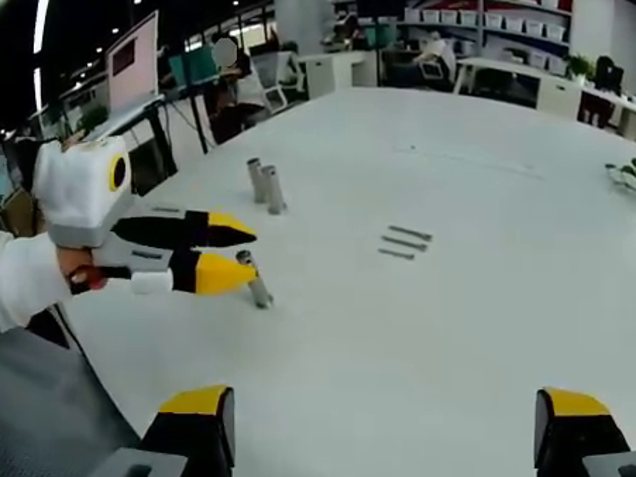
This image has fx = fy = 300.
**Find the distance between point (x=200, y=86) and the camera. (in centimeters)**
Approximately 164.2 centimeters.

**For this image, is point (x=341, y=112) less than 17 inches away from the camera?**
No.

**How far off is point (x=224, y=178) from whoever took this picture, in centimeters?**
Close to 54.4 centimeters.

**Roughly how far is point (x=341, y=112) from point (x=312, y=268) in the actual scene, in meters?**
The distance is about 0.625 meters.

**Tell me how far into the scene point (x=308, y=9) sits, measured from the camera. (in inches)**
Roughly 176.2 inches from the viewpoint.

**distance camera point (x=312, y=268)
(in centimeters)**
About 31.2 centimeters.

